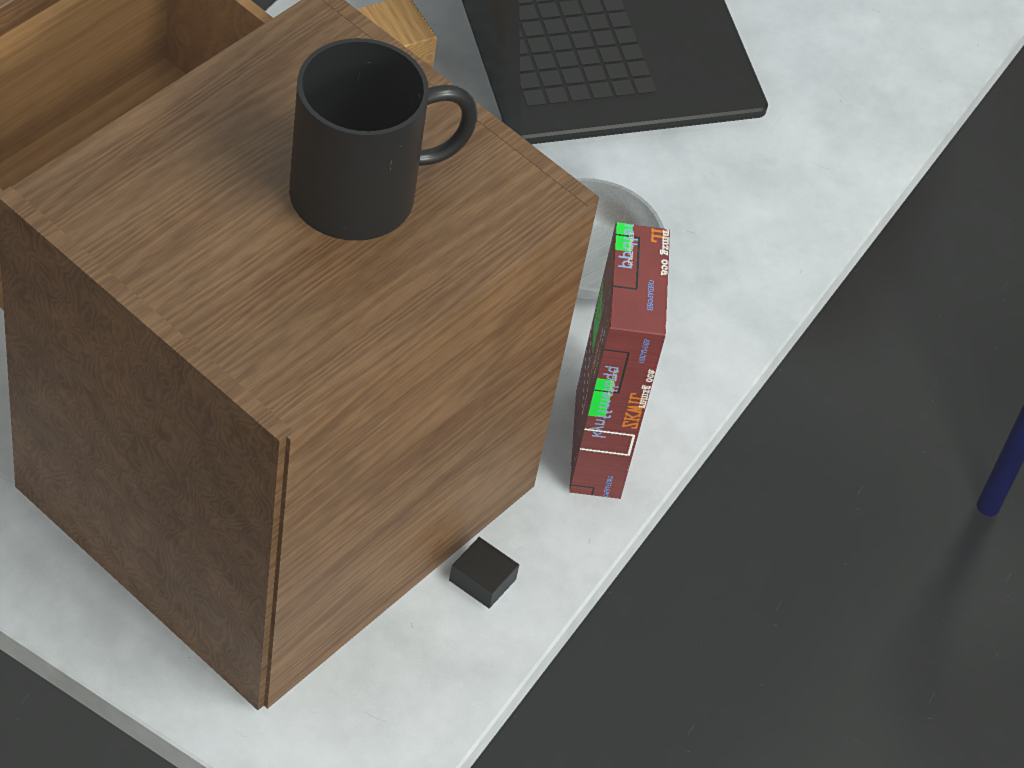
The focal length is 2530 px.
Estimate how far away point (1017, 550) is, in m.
2.942
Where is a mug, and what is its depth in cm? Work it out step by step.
Position in the image: (365, 165)
Edges: (308, 224), (412, 59)
Size in the image = sqrt((412 - 308)^2 + (224 - 59)^2) = 195 px
Actual size ≈ 12.1 cm
Distance from the camera = focal length * actual size / size in the image = 2530 * 12.1 / 195 = 157.0 cm
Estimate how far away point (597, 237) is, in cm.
199.3
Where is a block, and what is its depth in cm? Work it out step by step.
Position in the image: (484, 572)
Edges: (461, 556), (506, 588)
Size in the image = sqrt((506 - 461)^2 + (588 - 556)^2) = 55 px
Actual size ≈ 4.0 cm
Distance from the camera = focal length * actual size / size in the image = 2530 * 4.0 / 55 = 184.0 cm
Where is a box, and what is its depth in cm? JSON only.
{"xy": [620, 359], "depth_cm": 171.8}
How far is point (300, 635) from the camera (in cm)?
167.3
